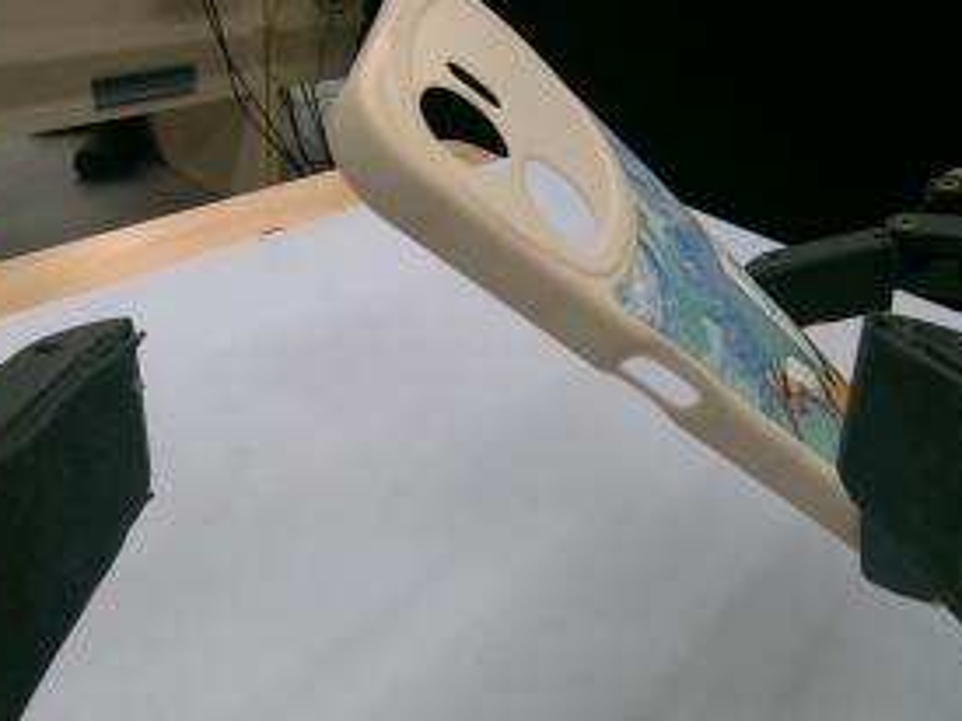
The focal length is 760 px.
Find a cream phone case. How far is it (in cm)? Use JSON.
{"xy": [519, 215], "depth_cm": 11.7}
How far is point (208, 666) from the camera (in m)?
0.238
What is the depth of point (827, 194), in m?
1.160
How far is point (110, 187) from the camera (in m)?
1.915
